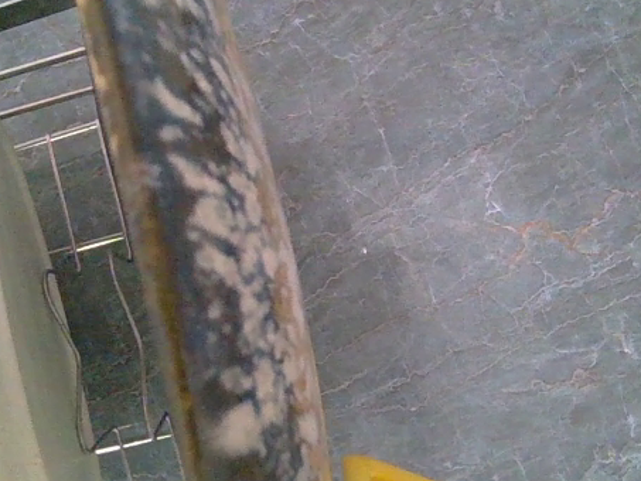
> Estimate how far from the lens the spot at pixel (637, 344) is. Use cm. Answer in a sentence.
I'd say 29.0 centimetres.
> How far does the spot at pixel (471, 20) lie from the point of view of this shot (cm)? Tell me briefly.
Somewhere near 30.6 centimetres.
> what depth is the spot at pixel (481, 232) at
Use cm. Tell me briefly.
Estimated at 30.1 centimetres.
